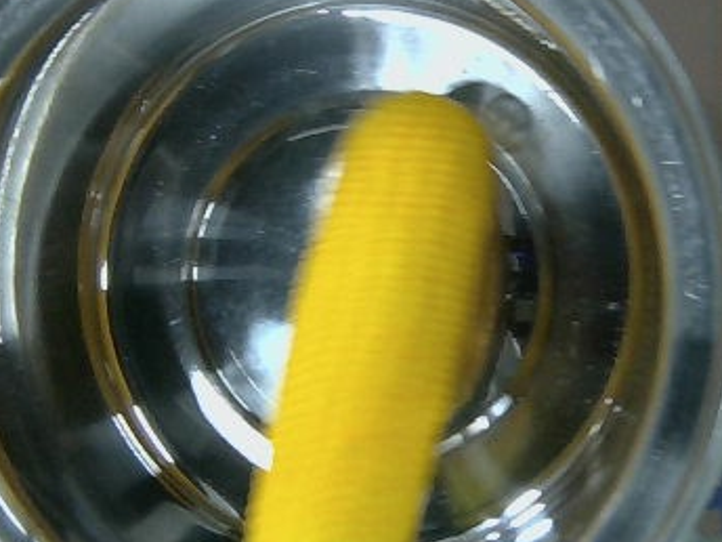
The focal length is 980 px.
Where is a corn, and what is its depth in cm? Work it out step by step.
Pixel: (395, 284)
Endpoints: (289, 359), (454, 409)
Size in the image = √((454 - 289)² + (409 - 359)²) = 172 px
Physical size ≈ 4.5 cm
Depth = focal length × physical size / size in the image = 980 × 4.5 / 172 = 25.6 cm
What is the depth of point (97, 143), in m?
0.307
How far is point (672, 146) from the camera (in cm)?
23.9
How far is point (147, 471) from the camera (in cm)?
32.7
